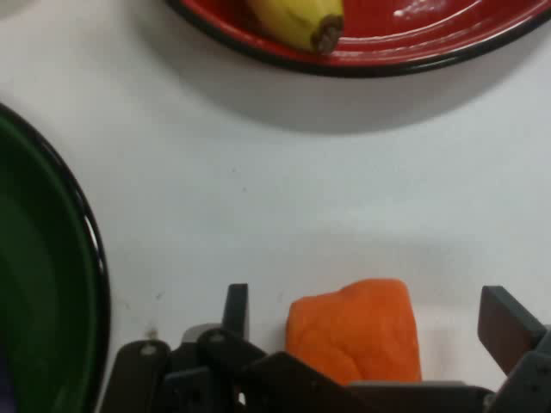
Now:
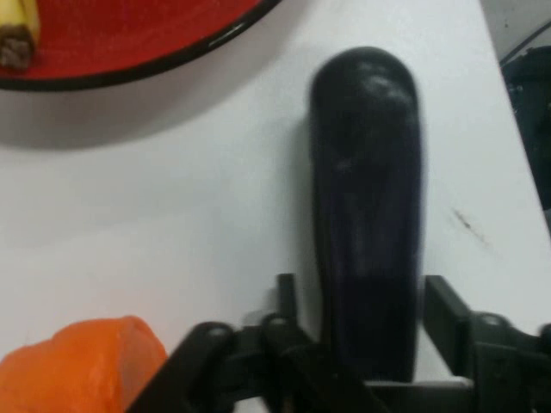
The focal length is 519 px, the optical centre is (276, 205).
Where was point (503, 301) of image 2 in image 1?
out of view
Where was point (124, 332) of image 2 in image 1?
[401, 283]
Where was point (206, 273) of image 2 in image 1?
[447, 248]
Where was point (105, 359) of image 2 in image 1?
[400, 299]
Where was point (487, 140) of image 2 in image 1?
out of view
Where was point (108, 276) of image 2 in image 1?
[357, 241]
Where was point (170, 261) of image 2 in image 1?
[413, 234]
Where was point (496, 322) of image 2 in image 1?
out of view
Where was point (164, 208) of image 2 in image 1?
[410, 186]
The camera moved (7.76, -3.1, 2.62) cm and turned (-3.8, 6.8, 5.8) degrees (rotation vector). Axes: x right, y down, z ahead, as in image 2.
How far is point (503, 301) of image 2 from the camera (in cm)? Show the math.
Same point in image 1: out of view, so can't triangulate
Depth by eye ≈ 21.6 cm
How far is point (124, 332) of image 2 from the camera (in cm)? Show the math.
Same point in image 1: (401, 283)
Lens distortion: small
With the camera's turn undone = (401, 283) rotated by (3.8, -6.8, -5.8) degrees = (342, 237)
Shift in x = 342 − 124 = 218 px
Pixels from centre = 342 − 276 = 66 px
Depth = (focal length × move right − pixels from centre × move ahead) / shift = (519 × 7.76 − 66 × 2.62) / 218 = (4027.44 − 172.92) / 218 = 3854.52 / 218 = 17.7 cm
